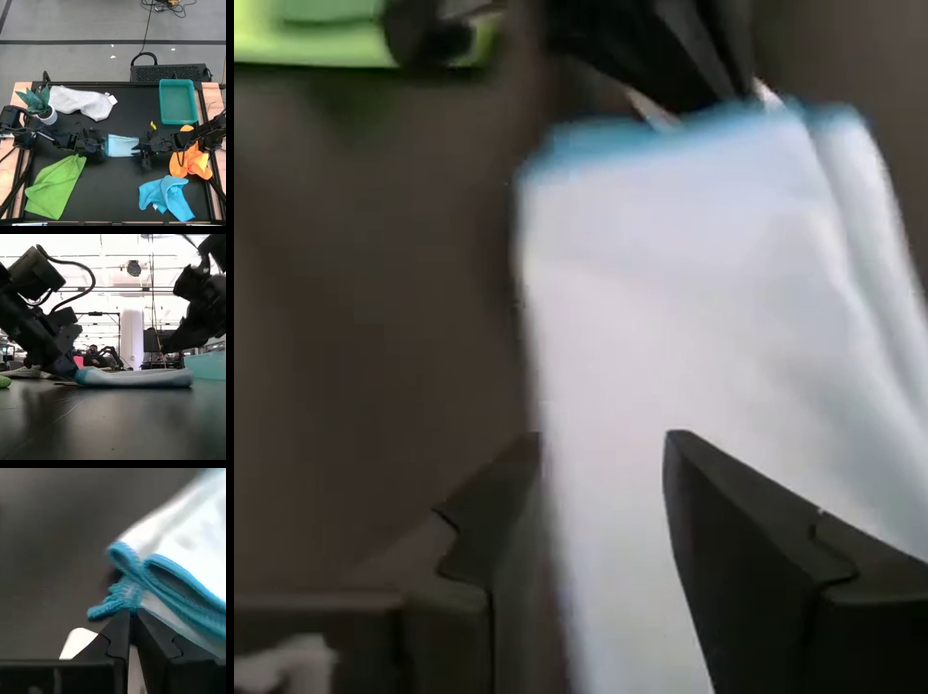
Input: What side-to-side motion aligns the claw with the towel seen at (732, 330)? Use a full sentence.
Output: The left/right gap between the gripper fingers and the towel seen at (732, 330) measures 4.4 centimetres to the right.
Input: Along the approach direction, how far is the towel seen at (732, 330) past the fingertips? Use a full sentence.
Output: Moving straight along its axis, the tool tip reaches the level of the towel seen at (732, 330) after 7.6 centimetres.
